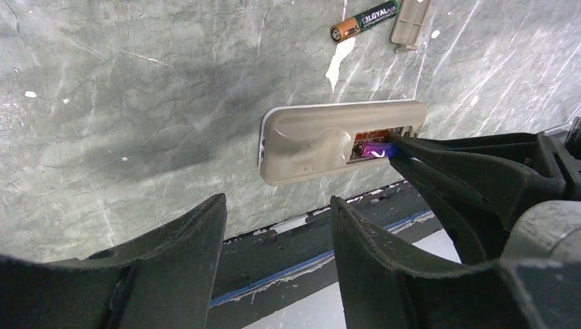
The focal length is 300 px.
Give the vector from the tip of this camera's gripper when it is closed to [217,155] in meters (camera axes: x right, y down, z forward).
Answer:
(-0.036, -0.024, 0.023)

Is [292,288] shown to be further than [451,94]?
Yes

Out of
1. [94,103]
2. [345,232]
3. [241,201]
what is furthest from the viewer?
[241,201]

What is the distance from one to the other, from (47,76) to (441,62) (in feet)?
0.80

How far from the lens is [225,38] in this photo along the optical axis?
0.14 metres

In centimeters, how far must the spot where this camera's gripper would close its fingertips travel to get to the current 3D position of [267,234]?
8.9

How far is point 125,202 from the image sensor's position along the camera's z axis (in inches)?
6.27

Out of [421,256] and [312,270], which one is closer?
[421,256]

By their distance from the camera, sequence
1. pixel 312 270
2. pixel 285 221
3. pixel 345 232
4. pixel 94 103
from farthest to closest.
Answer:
pixel 312 270 → pixel 285 221 → pixel 94 103 → pixel 345 232

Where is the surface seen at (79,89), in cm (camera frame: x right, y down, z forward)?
(-8.8, -3.2, 12.3)

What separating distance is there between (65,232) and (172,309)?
0.11 m

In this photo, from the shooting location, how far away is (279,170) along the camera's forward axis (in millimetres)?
175

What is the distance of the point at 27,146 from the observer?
12.4 centimetres

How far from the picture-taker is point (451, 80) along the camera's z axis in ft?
0.80

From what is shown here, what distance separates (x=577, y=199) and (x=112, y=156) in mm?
191

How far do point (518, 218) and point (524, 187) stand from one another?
12 mm

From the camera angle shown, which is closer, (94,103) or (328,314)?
(94,103)

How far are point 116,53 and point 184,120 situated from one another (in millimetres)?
42

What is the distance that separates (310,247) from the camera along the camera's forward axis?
26.9 cm

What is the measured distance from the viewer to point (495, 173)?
12.6 centimetres

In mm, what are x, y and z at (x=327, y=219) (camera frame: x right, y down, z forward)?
(34, 47, 261)

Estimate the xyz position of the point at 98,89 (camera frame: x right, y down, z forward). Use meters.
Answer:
(-0.082, -0.033, 0.126)

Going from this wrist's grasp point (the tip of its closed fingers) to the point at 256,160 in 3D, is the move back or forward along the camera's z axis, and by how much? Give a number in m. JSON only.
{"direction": "forward", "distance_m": 0.039}

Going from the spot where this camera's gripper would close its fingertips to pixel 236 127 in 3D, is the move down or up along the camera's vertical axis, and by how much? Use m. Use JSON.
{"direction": "up", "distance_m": 0.040}

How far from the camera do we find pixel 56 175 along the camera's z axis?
0.14 meters

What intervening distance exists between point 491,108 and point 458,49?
113 millimetres

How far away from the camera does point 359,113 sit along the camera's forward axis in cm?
18.8
